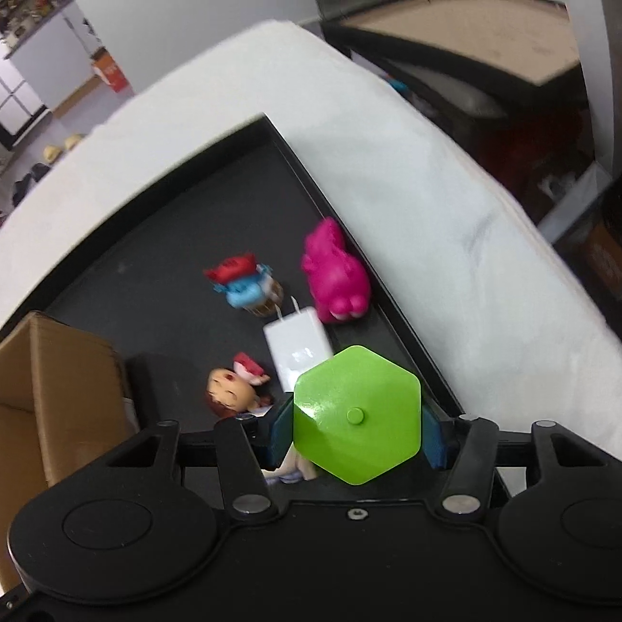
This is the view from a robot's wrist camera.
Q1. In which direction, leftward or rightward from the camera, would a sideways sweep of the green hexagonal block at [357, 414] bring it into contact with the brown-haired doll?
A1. Leftward

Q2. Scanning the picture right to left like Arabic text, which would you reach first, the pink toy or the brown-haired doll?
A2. The pink toy

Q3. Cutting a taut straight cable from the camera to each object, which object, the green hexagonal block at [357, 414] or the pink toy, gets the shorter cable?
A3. The green hexagonal block

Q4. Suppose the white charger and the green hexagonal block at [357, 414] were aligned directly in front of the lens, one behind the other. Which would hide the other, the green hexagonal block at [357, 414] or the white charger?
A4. The green hexagonal block

